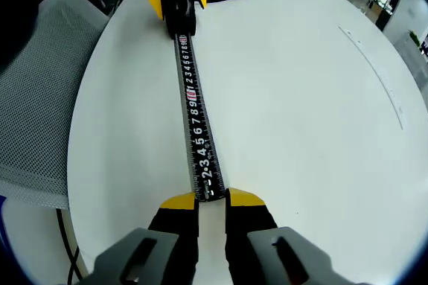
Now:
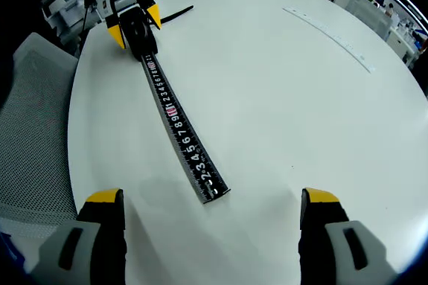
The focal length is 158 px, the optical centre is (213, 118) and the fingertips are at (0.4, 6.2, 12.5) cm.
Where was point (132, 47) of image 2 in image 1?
[168, 22]
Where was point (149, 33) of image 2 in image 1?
[192, 11]
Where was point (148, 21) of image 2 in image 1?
out of view
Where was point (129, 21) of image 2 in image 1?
out of view
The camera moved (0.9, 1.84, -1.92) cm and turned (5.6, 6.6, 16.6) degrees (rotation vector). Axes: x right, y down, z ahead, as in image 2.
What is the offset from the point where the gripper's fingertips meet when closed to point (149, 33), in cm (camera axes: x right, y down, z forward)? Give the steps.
Same point in image 1: (192, 11)
Lens distortion: too large to triangulate
Estimated depth ~ 21.4 cm
Right of the camera ~ -10.2 cm
Down from the camera ~ -13.6 cm
Offset = (right, down, depth) - fingertips = (-10.2, -13.6, 21.4) - (0.4, 6.2, 12.5) = (-10.6, -19.8, 8.9) cm
Between the fingers? no
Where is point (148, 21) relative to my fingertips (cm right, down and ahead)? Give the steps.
Same point in image 1: out of view, so can't triangulate
Estimated depth ~ 21.0 cm
Right of the camera ~ -10.8 cm
Down from the camera ~ -16.1 cm
Offset = (right, down, depth) - fingertips = (-10.8, -16.1, 21.0) - (0.4, 6.2, 12.5) = (-11.2, -22.3, 8.5) cm
Between the fingers? no
